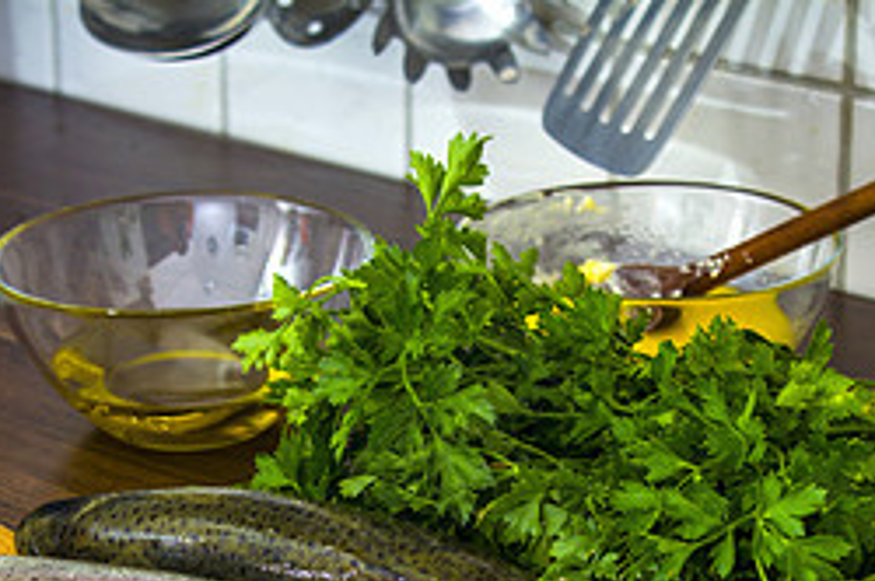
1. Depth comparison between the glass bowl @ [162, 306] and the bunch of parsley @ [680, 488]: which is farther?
the glass bowl
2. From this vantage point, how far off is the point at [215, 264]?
120.5 centimeters
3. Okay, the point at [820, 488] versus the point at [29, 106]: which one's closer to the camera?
the point at [820, 488]
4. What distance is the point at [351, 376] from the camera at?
94.7 centimeters
